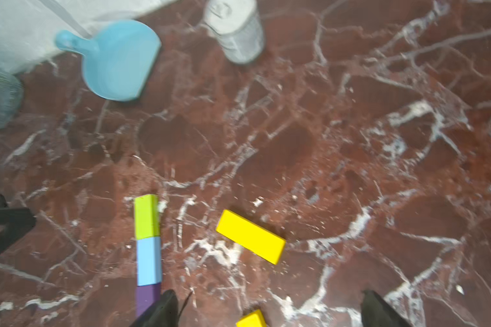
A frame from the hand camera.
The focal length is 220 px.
Edge to edge, how wide is the light blue block @ (x=148, y=246) (mm)? Return JSON.
=> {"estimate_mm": 34}
the depth at the light blue dustpan @ (x=119, y=54) (mm)? Return JSON.
=> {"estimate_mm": 427}
